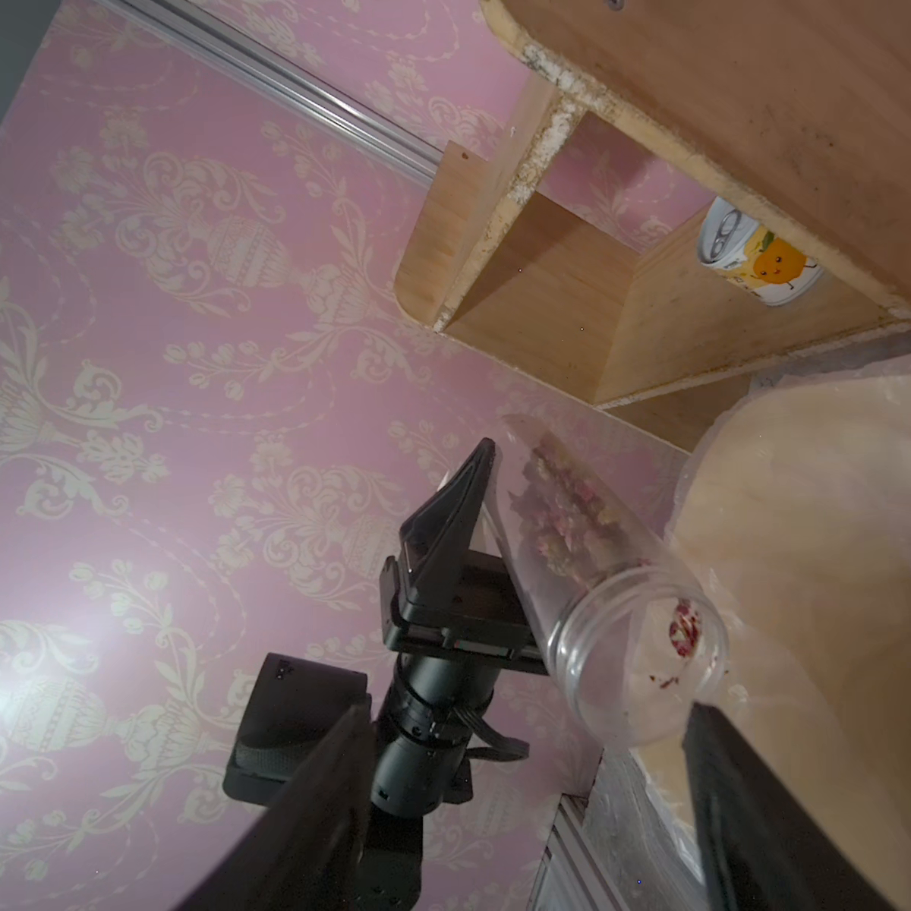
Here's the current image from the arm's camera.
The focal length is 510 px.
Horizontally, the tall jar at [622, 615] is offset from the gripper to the right.
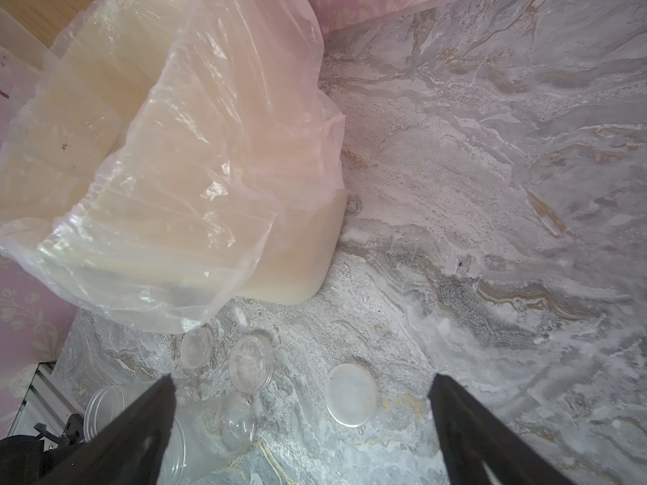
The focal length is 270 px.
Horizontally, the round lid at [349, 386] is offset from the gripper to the right.
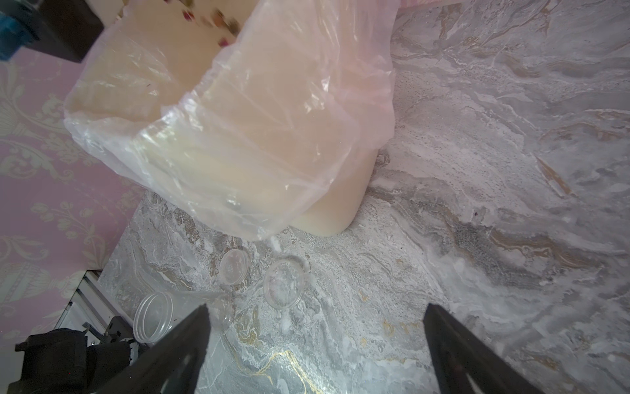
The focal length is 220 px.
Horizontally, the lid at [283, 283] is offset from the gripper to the left.
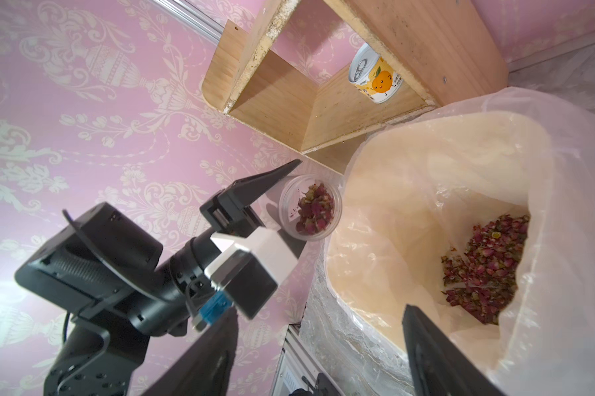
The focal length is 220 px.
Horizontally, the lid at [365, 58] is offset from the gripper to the right.
